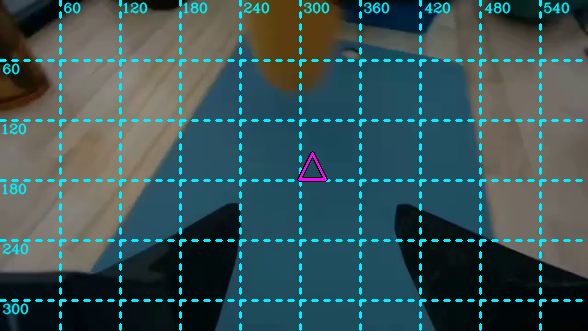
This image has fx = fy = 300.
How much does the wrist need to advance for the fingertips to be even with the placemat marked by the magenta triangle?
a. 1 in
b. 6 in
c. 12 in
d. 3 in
b

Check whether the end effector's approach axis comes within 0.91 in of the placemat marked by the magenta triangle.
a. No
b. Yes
a

